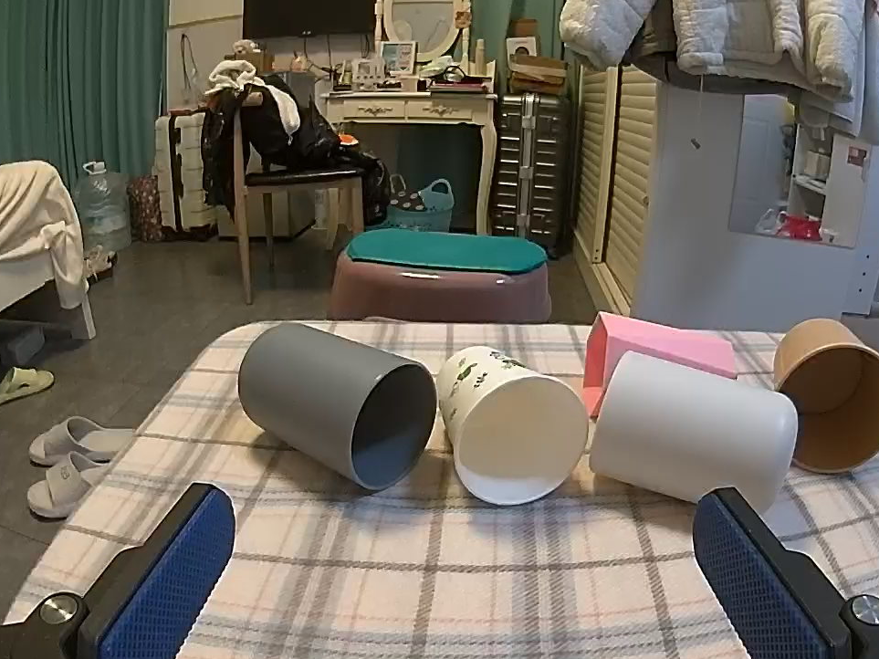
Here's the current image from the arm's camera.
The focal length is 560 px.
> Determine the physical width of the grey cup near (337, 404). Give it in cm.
6.7 cm
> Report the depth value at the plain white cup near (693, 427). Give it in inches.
10.1 in
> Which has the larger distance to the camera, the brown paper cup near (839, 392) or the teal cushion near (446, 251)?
the teal cushion
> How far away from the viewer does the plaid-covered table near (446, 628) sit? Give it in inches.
8.3 in
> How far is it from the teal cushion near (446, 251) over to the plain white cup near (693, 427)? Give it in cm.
63.8 cm
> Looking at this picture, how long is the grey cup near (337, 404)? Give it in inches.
4.6 in
